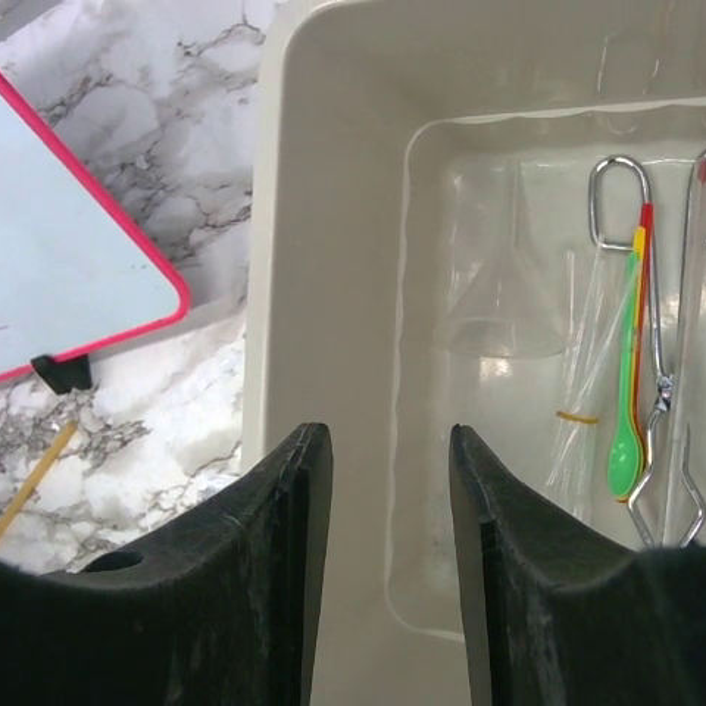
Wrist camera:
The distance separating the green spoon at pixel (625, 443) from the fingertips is 19.6 centimeters.
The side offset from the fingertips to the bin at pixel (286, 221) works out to 4.1 centimeters left.
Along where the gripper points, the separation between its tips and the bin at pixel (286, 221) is 10.8 centimeters.
